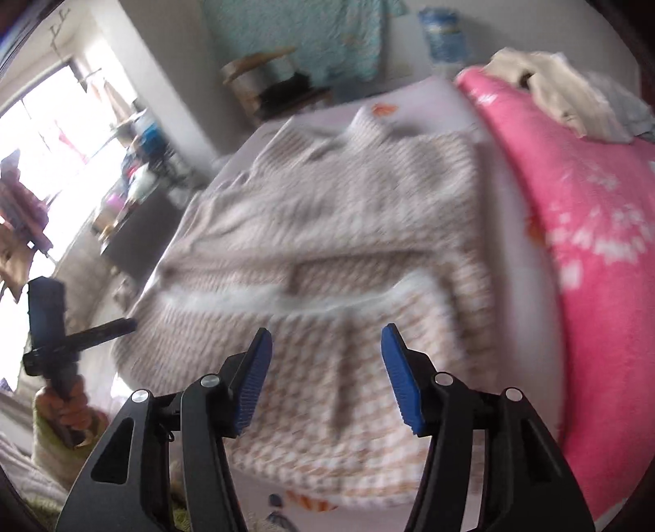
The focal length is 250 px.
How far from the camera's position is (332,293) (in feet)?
0.676

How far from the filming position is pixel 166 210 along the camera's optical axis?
4.117ft

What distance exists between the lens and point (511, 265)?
0.165m

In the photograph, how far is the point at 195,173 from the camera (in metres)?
1.593

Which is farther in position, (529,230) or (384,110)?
(384,110)

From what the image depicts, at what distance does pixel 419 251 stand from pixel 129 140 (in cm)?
292.6

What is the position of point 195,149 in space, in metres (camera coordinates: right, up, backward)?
(-0.885, 0.826, -1.410)

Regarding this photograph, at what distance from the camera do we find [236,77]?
1.031 meters

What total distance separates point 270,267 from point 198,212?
0.785 ft

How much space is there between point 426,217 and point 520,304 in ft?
0.361

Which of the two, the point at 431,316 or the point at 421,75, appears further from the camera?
the point at 421,75

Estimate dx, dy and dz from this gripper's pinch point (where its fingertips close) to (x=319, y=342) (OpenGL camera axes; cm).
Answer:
(-0.6, -1.7, -5.6)

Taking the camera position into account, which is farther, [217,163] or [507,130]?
[217,163]

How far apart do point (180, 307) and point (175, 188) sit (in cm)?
198.1

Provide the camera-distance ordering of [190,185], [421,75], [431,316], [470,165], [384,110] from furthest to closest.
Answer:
1. [190,185]
2. [421,75]
3. [384,110]
4. [470,165]
5. [431,316]

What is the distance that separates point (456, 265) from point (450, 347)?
0.223 feet

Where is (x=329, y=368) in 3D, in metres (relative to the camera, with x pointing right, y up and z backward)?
(0.003, -0.070, -0.172)

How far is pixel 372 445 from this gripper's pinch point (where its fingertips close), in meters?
0.079

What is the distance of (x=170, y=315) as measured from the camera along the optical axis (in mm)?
271

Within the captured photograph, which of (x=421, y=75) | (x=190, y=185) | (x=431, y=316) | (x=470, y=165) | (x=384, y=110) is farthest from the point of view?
(x=190, y=185)

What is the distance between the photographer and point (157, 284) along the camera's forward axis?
334mm

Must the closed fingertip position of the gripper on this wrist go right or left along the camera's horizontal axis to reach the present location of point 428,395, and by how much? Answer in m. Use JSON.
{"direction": "right", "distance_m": 0.032}

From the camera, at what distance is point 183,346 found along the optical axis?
227 mm

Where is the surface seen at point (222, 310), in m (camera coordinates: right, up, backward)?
(-0.103, -0.040, -0.238)

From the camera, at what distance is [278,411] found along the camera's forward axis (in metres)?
0.167

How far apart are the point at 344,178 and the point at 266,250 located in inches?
4.80

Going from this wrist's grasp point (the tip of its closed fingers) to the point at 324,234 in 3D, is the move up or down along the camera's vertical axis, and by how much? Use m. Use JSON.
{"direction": "up", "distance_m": 0.070}
